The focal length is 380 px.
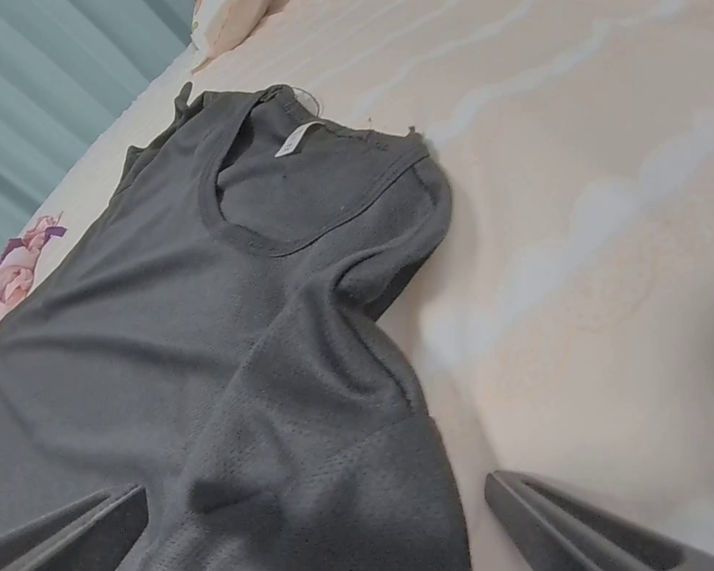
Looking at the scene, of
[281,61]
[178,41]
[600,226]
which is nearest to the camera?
[600,226]

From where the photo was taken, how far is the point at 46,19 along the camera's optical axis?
0.974 metres

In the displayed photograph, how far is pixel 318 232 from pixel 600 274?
0.100m

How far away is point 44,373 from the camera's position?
24.1 cm

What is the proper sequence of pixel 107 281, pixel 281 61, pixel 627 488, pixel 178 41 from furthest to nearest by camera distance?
1. pixel 178 41
2. pixel 281 61
3. pixel 107 281
4. pixel 627 488

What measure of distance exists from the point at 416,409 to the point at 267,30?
0.606m

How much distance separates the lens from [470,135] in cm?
14.2

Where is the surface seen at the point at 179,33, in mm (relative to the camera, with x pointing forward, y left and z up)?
(1257, 689, 1040)

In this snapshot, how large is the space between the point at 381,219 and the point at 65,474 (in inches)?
8.37

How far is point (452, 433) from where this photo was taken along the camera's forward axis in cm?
9.0

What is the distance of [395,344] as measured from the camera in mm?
109

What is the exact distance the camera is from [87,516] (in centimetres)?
6.1

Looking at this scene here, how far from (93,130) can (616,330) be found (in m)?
1.876

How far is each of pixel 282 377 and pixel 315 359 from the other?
1.1 centimetres

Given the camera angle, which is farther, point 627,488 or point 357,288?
point 357,288

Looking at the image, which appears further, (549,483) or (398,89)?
(398,89)

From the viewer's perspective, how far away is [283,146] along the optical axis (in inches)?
8.19

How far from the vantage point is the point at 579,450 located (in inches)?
2.93

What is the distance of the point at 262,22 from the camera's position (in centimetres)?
55.2

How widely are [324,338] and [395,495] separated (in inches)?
1.85

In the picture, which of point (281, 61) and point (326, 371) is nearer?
point (326, 371)

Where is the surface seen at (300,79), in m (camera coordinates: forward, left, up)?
(0.286, 0.043, 0.169)

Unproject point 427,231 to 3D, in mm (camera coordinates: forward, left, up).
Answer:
(118, -22, 17)
